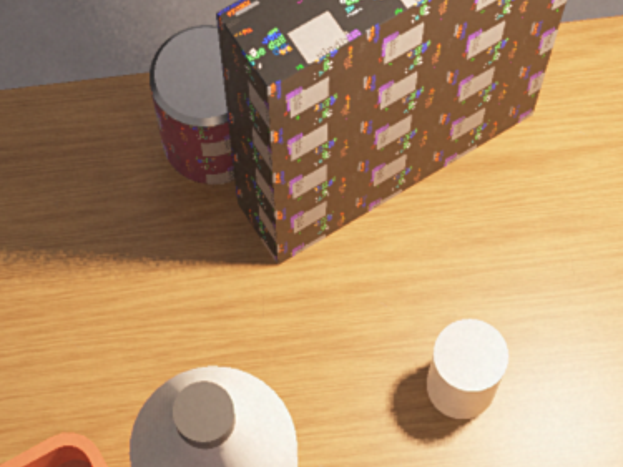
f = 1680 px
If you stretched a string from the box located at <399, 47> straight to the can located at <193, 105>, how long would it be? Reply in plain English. 7.4 inches
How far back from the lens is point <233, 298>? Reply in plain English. 45.5 inches.
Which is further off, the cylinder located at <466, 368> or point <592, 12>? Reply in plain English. Point <592, 12>, it's more distant.
